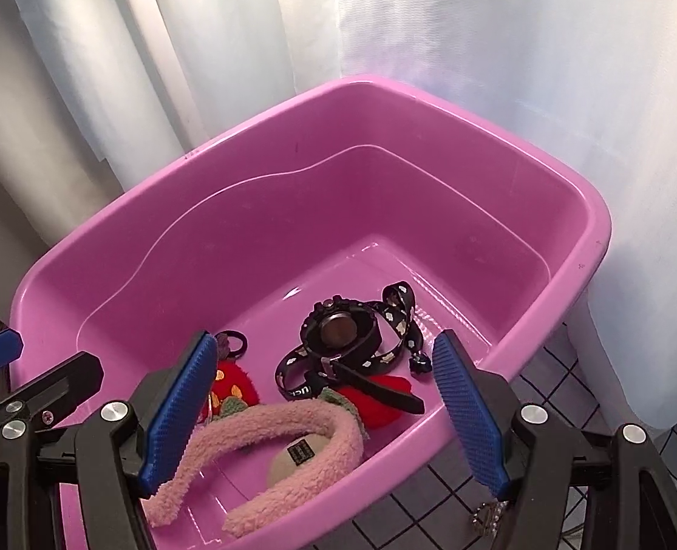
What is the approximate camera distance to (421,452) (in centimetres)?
12.2

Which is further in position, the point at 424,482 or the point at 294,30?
the point at 294,30

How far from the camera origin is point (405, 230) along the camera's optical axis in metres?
0.365

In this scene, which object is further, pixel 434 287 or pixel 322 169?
pixel 434 287

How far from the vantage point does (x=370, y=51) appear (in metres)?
0.261

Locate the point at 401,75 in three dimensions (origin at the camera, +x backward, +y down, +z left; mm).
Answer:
(-264, -158, -52)

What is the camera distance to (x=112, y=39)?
0.936 ft

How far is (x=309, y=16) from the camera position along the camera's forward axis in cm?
30.9

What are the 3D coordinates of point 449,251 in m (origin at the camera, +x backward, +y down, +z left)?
(-0.326, -0.021, -0.100)

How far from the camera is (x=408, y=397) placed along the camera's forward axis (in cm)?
24.1

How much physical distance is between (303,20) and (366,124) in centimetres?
13.6

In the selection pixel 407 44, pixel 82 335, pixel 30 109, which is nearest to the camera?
pixel 407 44

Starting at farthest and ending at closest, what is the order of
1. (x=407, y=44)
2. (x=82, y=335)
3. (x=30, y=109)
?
(x=30, y=109) → (x=82, y=335) → (x=407, y=44)

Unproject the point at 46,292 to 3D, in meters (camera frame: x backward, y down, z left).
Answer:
(-0.222, 0.018, 0.223)

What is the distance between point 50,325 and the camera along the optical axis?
0.222m

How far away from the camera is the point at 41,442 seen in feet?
0.207

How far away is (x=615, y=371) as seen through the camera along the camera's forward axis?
0.742 ft

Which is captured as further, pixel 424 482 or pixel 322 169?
pixel 322 169

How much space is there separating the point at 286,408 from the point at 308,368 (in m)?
0.050

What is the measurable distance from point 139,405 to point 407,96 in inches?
10.52

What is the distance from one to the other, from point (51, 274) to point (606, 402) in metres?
0.467

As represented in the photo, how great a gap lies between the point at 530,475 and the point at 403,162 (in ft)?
0.934

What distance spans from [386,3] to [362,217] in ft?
0.731
